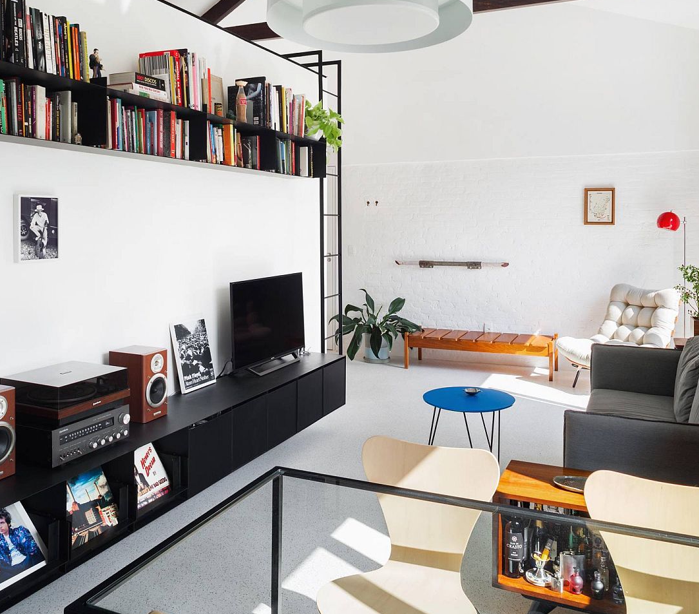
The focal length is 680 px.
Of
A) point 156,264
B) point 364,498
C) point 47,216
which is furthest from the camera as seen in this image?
point 156,264

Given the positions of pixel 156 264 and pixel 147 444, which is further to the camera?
pixel 156 264

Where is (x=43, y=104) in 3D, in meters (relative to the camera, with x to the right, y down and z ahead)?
(-1.29, -0.86, 2.84)

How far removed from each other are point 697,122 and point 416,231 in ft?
9.91

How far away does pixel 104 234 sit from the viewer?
3527 mm

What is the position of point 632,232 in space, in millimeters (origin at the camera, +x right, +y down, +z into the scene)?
(2855, -753, 6961)

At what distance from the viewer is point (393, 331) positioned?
7.64 meters

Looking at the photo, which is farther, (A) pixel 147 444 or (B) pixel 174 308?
(B) pixel 174 308

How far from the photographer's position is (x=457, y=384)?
21.7 ft

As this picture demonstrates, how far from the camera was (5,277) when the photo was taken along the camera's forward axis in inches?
117

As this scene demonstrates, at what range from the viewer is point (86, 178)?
11.1ft

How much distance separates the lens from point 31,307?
3120 millimetres

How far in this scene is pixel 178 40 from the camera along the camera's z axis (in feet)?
13.2

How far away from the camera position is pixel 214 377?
4.38m

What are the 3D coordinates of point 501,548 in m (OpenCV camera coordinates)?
(0.38, 0.60, 1.74)

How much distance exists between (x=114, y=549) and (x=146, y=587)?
2.19 meters

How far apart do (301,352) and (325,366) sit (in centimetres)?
37

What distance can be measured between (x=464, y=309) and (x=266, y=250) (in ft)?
10.9

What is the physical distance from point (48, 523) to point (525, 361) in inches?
223

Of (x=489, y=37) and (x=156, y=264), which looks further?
(x=489, y=37)

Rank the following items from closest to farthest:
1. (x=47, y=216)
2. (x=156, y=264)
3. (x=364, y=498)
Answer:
(x=364, y=498), (x=47, y=216), (x=156, y=264)

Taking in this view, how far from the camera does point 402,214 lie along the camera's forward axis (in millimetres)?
7930

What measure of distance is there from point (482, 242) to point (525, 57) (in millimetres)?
2009
